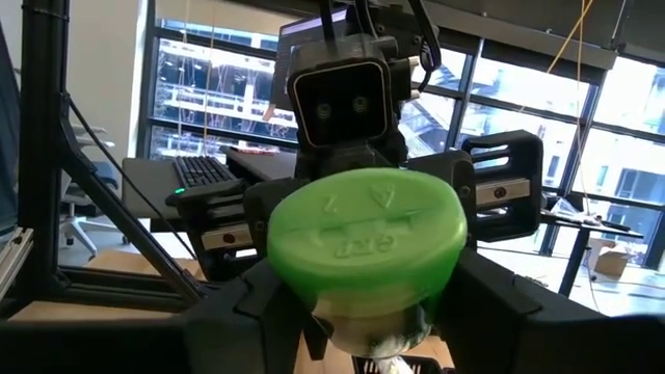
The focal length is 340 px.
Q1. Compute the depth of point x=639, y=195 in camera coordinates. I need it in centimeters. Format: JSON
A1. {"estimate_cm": 404.2}

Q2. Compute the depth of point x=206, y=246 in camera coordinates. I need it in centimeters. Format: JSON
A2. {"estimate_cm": 17.6}

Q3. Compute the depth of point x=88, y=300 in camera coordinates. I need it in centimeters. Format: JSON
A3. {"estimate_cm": 49.2}

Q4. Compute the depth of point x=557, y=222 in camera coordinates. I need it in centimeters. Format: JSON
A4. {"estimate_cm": 241.7}

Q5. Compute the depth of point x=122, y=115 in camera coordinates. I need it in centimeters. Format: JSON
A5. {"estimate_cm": 282.2}

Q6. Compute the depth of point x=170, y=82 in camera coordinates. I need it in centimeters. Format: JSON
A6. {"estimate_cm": 313.6}

